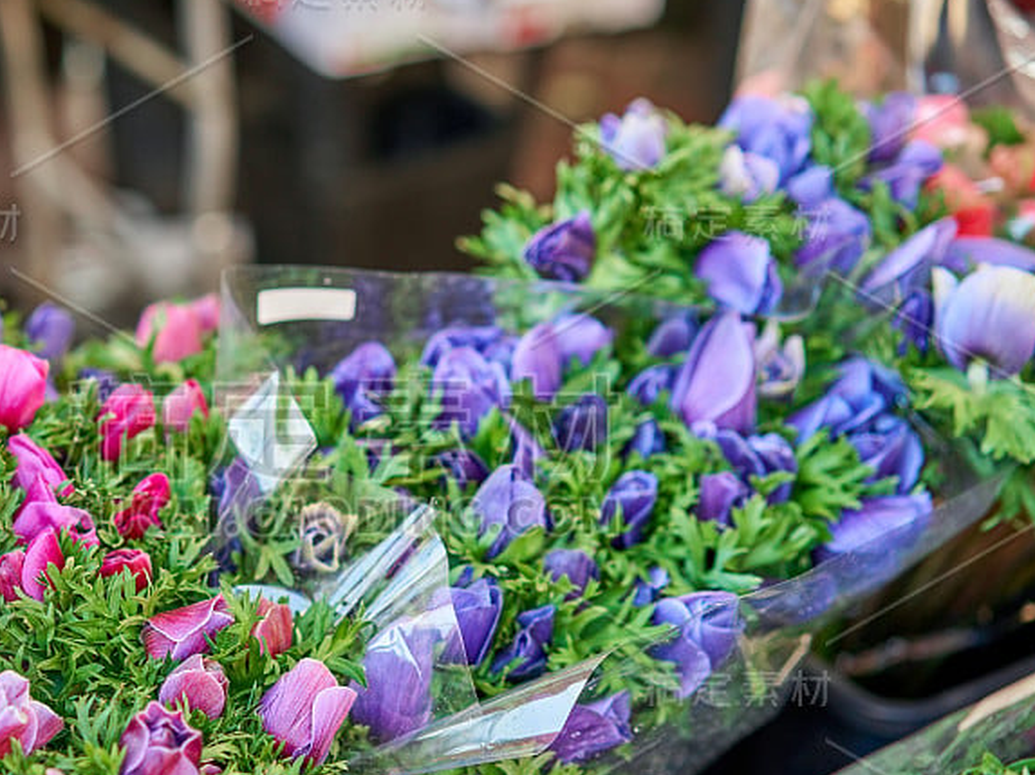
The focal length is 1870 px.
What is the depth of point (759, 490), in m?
0.673
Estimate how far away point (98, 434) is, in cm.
66.1
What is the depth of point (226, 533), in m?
0.648
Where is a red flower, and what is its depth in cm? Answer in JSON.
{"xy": [161, 761], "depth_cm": 53.2}
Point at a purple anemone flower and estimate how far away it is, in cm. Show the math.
Pixel: (719, 376)
Edge pixels: (712, 423), (728, 311)
Apparent size = sqrt((728 - 712)^2 + (423 - 311)^2) = 113 px
Actual size ≈ 4.2 cm
Distance = focal length * actual size / apparent size = 1870 * 4.2 / 113 = 69.5 cm
